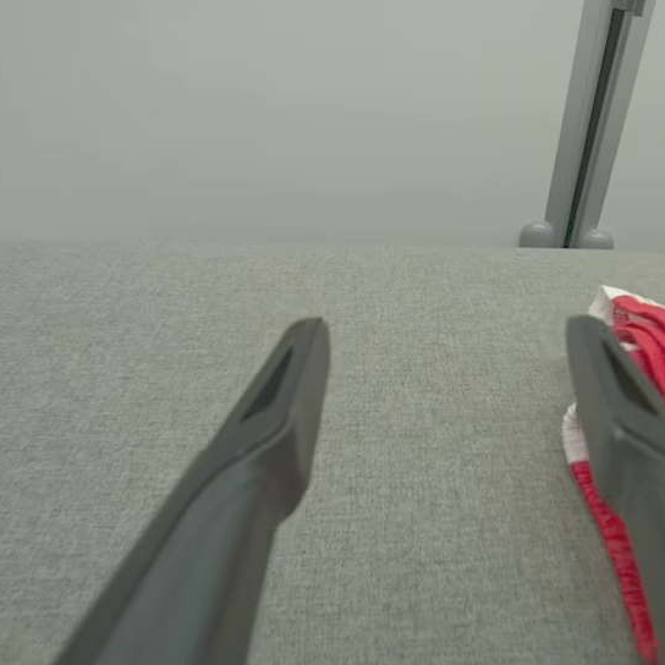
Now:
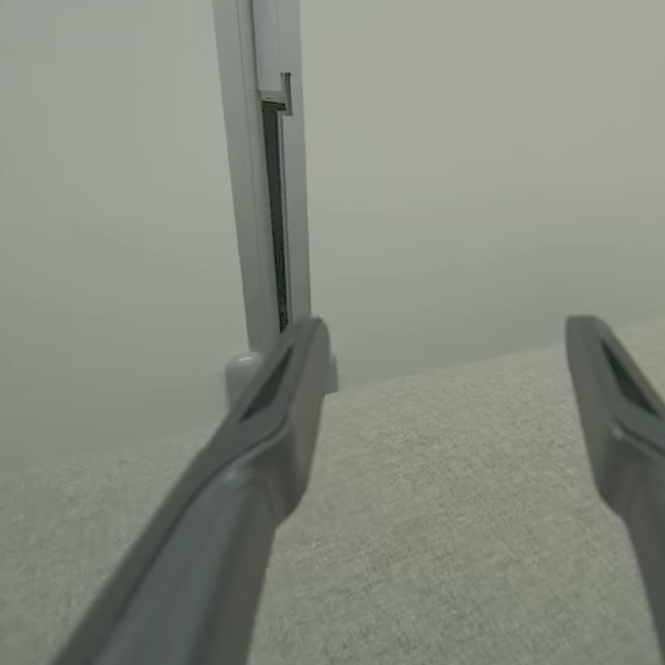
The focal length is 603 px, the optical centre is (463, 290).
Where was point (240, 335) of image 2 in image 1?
[539, 206]
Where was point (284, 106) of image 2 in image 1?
[633, 9]
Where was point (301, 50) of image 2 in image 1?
out of view
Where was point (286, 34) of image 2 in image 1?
out of view
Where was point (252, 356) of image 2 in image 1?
[544, 224]
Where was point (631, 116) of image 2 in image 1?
out of view
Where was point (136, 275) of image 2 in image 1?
[478, 136]
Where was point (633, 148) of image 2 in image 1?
out of view
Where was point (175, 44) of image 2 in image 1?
out of view
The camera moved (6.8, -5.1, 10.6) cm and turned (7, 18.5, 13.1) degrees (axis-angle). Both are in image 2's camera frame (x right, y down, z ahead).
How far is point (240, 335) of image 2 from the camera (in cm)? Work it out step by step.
Match in image 1: (539, 206)
Lens distortion: small
Corrected for the turn = (539, 206) rotated by (-7, -18.5, -13.1) degrees = (331, 287)
Shift in x = 331 − 240 = 91 px
Pixels from centre = 331 − 463 = -132 px
Depth = (focal length × move right − pixels from centre × move ahead) ÷ shift = (603 × 6.8 − (-132) × 10.6) ÷ 91 = (4100.4 − (-1399.2)) ÷ 91 = 5499.6 ÷ 91 = 60.4 cm
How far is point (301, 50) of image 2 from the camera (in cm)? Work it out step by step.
Match in image 1: out of view, so can't triangulate
Estimated depth ≈ 50.5 cm
